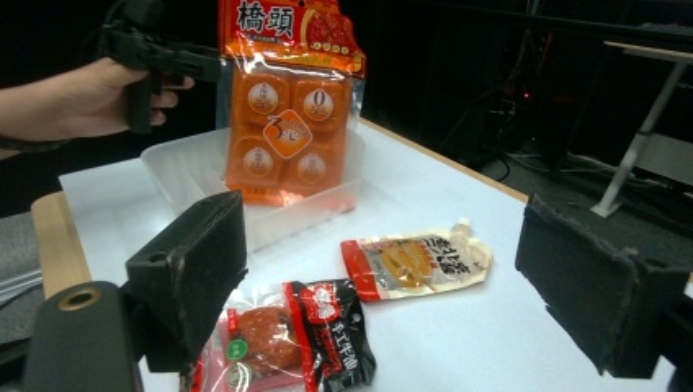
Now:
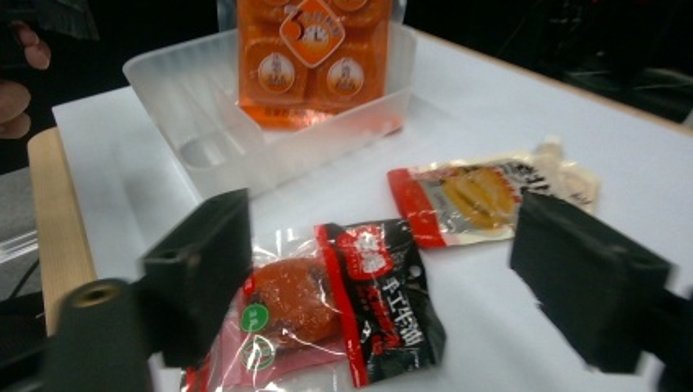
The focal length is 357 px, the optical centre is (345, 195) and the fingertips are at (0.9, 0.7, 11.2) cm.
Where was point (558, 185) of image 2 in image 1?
[465, 256]
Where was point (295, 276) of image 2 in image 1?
[267, 320]
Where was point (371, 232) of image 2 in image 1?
[326, 288]
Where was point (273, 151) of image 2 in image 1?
[252, 223]
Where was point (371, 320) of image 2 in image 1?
[322, 352]
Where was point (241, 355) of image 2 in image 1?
[225, 376]
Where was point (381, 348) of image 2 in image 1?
[328, 372]
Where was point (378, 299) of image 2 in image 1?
[328, 337]
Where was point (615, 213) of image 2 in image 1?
[503, 277]
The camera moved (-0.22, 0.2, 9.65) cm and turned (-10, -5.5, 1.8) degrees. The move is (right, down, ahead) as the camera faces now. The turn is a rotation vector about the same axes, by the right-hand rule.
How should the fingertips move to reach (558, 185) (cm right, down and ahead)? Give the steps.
In image 1: (465, 256)
Lens distortion: small
Corrected for the turn = (465, 256) rotated by (10, 5.5, -1.8) degrees = (504, 190)
Disparity in x = 504 − 558 = -54 px
Pixels from centre = 504 − 345 = 159 px
Depth = (focal length × move right − pixels from centre × move ahead) ÷ disparity = (357 × (-0.22) − 159 × 9.65) ÷ (-54) = (-78.54 − 1534.35) ÷ (-54) = -1612.89 ÷ (-54) = 29.9 cm
Right of the camera = (x − centre x) × depth ÷ focal length = (558 − 345) × 29.9 ÷ 357 = 17.8 cm
Down from the camera = (y − centre y) × depth ÷ focal length = (185 − 195) × 29.9 ÷ 357 = -0.8 cm
Offset = (right, down, depth) − fingertips = (17.8, -0.8, 29.9) − (0.9, 0.7, 11.2) = (16.9, -1.5, 18.7) cm
Between the fingers? no
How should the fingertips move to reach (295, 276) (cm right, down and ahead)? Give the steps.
In image 1: (267, 320)
Lens distortion: small
Corrected for the turn = (267, 320) rotated by (10, 5.5, -1.8) degrees = (308, 254)
Disparity in y = 254 − 276 = -22 px
Pixels from centre = 254 − 195 = 59 px
Depth = (focal length × move down − pixels from centre × move ahead) ÷ disparity = (357 × 0.2 − 59 × 9.65) ÷ (-22) = (71.4 − 569.35) ÷ (-22) = -497.95 ÷ (-22) = 22.6 cm
Right of the camera = (x − centre x) × depth ÷ focal length = (295 − 345) × 22.6 ÷ 357 = -3.2 cm
Down from the camera = (y − centre y) × depth ÷ focal length = (276 − 195) × 22.6 ÷ 357 = 5.1 cm
Offset = (right, down, depth) − fingertips = (-3.2, 5.1, 22.6) − (0.9, 0.7, 11.2) = (-4.1, 4.4, 11.4) cm
Between the fingers? no
